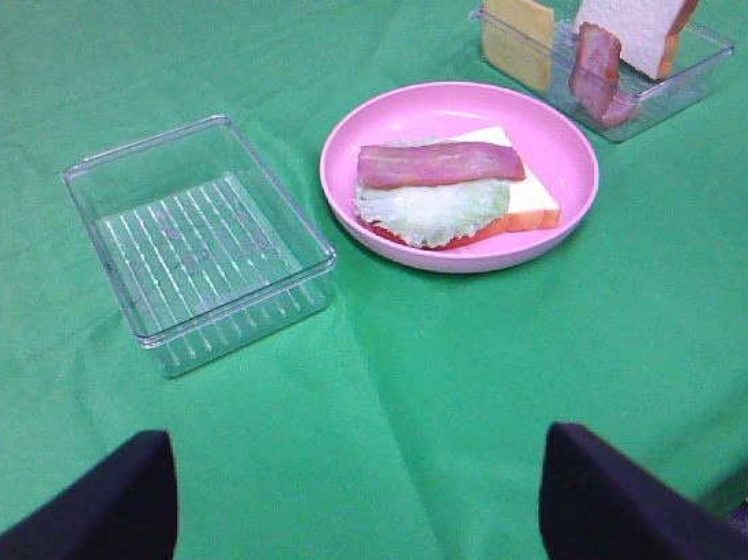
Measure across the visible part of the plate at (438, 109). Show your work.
Physical size ≈ 20.6 cm
Opposite edges: (320, 177), (598, 177)
Apparent size = 598 − 320 = 278 px
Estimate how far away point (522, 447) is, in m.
0.391
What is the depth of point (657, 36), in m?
0.601
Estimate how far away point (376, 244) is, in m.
0.470
